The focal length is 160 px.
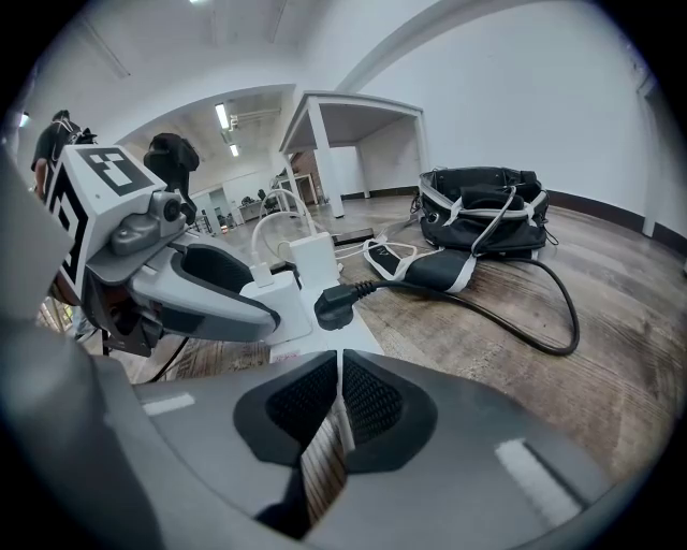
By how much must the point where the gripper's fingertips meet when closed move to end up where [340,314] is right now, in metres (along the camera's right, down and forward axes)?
(0.005, -0.015, 0.037)

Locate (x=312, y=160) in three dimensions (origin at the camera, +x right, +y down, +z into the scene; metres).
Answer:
(-0.671, -2.454, 3.128)

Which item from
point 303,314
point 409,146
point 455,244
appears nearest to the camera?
point 303,314

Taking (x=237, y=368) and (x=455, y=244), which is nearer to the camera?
(x=237, y=368)

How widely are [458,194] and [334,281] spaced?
0.57 meters

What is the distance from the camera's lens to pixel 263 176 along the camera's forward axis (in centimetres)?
531.3

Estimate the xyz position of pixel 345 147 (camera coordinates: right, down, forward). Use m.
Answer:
(0.026, -1.816, 2.027)

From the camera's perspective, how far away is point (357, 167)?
2.01 m

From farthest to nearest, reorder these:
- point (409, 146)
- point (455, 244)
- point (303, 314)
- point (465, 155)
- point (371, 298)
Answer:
point (409, 146)
point (465, 155)
point (455, 244)
point (371, 298)
point (303, 314)

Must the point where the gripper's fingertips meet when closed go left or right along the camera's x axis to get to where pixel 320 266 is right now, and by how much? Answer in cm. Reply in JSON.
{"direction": "left", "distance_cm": 2.3}

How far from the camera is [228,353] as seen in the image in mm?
168

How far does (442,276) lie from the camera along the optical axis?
0.17m

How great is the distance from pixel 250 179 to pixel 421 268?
708.2 cm

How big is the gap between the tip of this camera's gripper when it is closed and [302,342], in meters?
0.05

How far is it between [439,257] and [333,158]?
2.92 m

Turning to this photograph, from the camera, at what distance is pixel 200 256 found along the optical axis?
0.383ft

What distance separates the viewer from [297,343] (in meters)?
0.14

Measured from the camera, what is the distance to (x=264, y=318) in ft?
0.35

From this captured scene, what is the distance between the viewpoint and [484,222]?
0.20 m

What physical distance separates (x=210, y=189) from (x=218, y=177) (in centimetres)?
52.4

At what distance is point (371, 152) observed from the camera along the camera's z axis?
5.405 feet

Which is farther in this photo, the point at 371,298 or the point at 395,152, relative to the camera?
the point at 395,152

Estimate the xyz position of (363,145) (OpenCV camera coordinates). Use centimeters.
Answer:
(24.7, -155.8, 169.2)

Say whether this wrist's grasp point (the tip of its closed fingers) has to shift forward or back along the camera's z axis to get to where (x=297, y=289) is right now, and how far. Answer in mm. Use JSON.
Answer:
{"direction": "forward", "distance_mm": 23}

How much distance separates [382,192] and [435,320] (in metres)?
2.01

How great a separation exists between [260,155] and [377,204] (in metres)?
6.39
